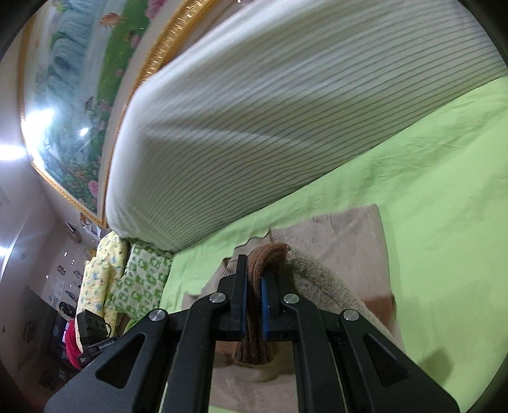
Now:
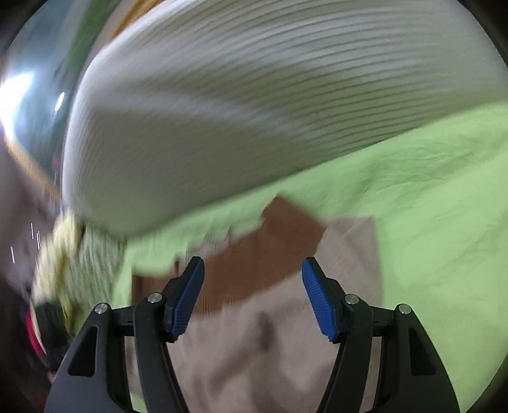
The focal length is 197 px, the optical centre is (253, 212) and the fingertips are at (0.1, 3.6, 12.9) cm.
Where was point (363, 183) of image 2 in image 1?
[366, 179]
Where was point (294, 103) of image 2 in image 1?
[304, 127]
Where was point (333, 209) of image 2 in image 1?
[346, 203]
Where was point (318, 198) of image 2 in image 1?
[334, 196]
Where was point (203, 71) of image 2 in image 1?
[236, 108]
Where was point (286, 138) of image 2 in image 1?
[303, 154]
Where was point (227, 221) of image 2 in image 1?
[266, 223]
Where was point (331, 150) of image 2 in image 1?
[338, 158]
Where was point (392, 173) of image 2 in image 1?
[388, 168]
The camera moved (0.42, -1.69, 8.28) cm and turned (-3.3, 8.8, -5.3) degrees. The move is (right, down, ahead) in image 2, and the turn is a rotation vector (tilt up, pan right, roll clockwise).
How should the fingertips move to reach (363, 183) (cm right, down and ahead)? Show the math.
Match in image 1: (366, 179)
Lens distortion: too large to triangulate
Depth by eye ≈ 23.2 cm
Right of the camera ≈ 14.8 cm
Down from the camera ≈ -3.9 cm
Offset = (right, down, depth) − fingertips = (14.8, -3.9, 23.2) − (0.1, 3.6, 12.9) = (14.7, -7.5, 10.3) cm
Between the fingers? no
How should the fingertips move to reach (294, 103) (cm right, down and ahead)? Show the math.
Match in image 1: (304, 127)
Lens distortion: too large to triangulate
Depth by eye ≈ 20.9 cm
Right of the camera ≈ 5.0 cm
Down from the camera ≈ -13.2 cm
Offset = (right, down, depth) − fingertips = (5.0, -13.2, 20.9) − (0.1, 3.6, 12.9) = (4.9, -16.8, 8.0) cm
Between the fingers? no
